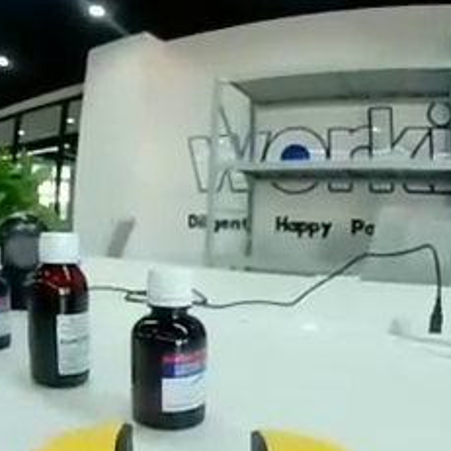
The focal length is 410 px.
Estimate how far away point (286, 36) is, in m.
2.898
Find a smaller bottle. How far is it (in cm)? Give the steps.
Location: (170, 336)
Endpoints: (131, 348), (205, 348)
Apparent size = 205 - 131 = 74 px
Actual size: about 4.4 cm
Depth = focal length * actual size / apparent size = 410 * 4.4 / 74 = 24.4 cm
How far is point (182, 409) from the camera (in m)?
0.229
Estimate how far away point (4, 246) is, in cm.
52.5
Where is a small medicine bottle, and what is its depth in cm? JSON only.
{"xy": [57, 286], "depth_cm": 27.8}
